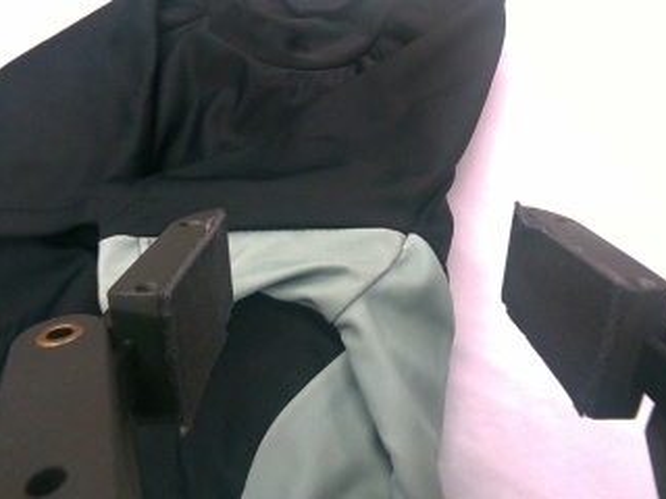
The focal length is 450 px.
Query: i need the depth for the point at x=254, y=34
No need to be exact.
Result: Approximately 23 centimetres
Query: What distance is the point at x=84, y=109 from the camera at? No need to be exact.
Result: Approximately 21 centimetres
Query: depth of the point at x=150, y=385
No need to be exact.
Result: Approximately 7 centimetres
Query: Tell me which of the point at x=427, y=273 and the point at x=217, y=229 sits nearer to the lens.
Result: The point at x=217, y=229
